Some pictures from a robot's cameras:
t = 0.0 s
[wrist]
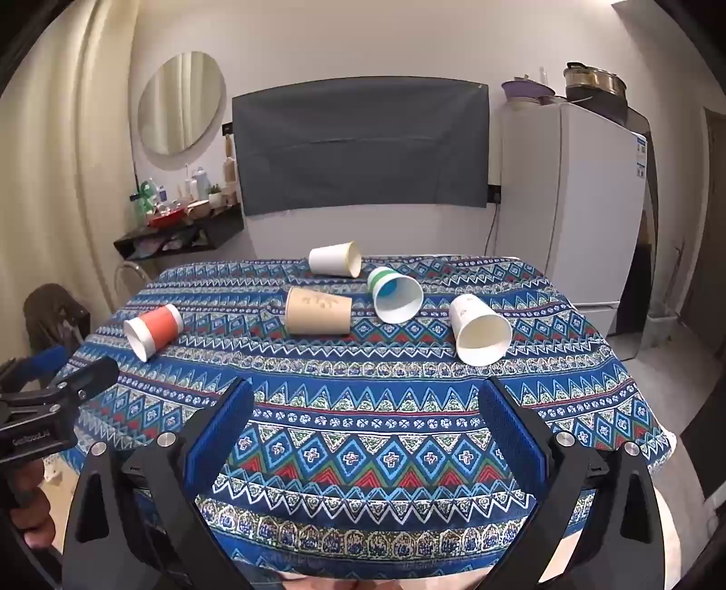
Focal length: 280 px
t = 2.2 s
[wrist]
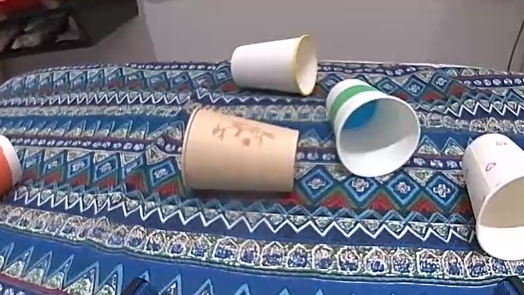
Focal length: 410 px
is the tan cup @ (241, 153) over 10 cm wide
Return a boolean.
false

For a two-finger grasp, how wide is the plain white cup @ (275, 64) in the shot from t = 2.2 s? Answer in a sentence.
I'd estimate 6.2 cm.

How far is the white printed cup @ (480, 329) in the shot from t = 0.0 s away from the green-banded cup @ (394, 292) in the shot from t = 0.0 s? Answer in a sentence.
It comes to 17.3 cm.

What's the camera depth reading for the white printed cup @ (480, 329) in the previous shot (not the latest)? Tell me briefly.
Roughly 34.2 cm from the viewpoint.

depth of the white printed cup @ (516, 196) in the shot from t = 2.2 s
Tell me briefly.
29.4 cm, roughly.

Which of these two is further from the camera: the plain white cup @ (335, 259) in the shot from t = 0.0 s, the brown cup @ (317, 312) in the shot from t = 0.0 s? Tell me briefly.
The plain white cup.

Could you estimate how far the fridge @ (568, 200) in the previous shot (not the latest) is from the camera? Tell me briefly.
66.0 cm.

